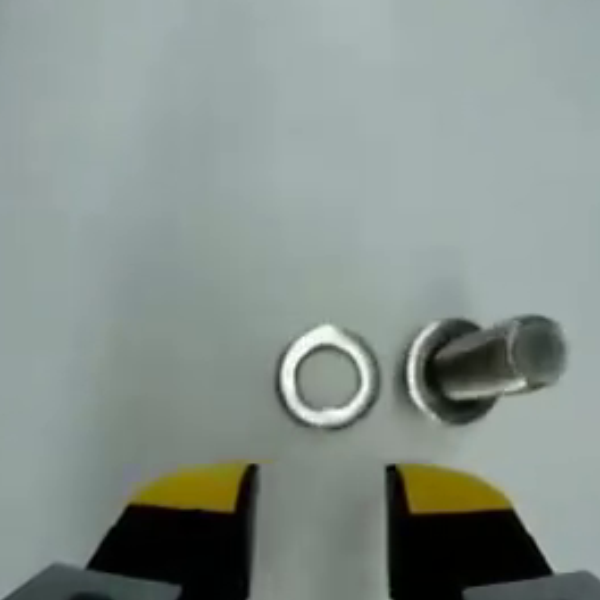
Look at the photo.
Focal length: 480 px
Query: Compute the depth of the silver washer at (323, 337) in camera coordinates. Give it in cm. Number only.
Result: 16.3
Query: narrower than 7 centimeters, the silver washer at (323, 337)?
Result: Yes
